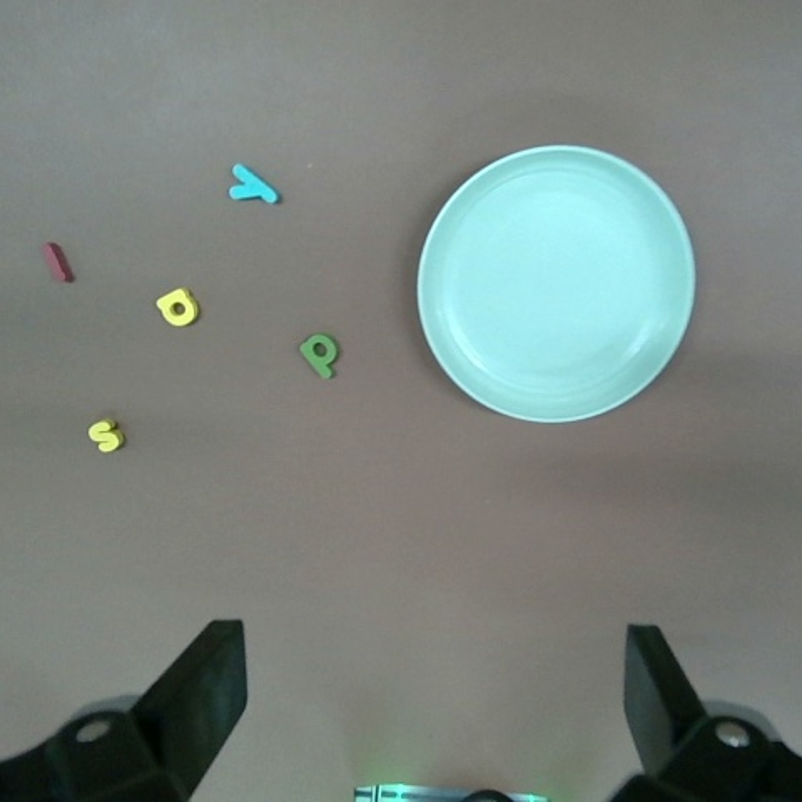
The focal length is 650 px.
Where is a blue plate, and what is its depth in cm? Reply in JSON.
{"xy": [555, 288], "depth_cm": 48.4}
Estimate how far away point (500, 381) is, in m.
0.50
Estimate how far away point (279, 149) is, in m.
0.46
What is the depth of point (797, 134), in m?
0.46
